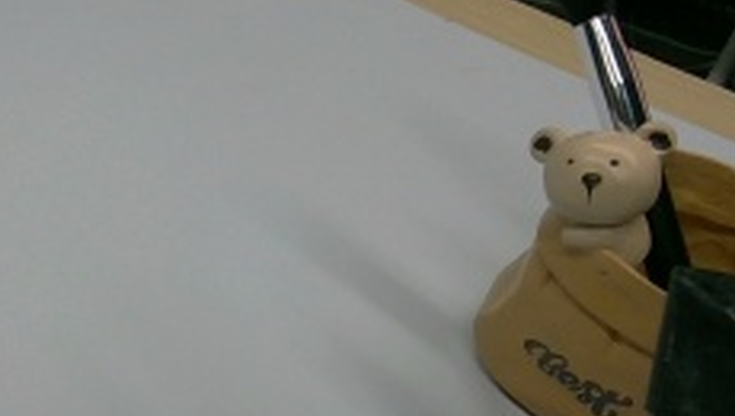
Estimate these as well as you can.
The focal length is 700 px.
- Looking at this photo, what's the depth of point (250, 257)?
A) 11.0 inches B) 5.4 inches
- A) 11.0 inches
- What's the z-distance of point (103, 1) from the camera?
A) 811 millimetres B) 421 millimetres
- B) 421 millimetres
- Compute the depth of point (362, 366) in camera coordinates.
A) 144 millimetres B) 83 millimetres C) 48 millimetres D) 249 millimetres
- D) 249 millimetres
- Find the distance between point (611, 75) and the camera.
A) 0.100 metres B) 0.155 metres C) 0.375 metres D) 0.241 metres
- D) 0.241 metres
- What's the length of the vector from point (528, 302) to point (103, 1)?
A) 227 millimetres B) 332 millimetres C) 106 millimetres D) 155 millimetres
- B) 332 millimetres
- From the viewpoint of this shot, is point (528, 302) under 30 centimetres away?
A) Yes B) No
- A) Yes
